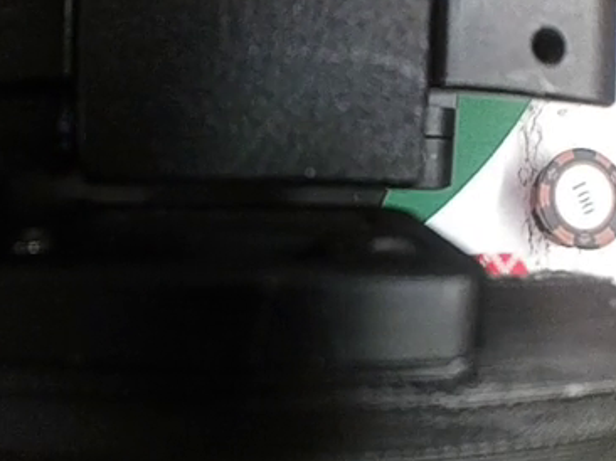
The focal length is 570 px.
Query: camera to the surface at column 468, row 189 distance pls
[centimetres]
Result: Close to 23.5 cm.
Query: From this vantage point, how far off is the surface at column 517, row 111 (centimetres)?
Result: It's about 23.2 cm away.
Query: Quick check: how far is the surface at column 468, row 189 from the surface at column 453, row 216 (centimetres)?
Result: That's roughly 1.3 cm.
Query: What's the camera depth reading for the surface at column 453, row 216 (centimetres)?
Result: 23.6 cm, roughly.
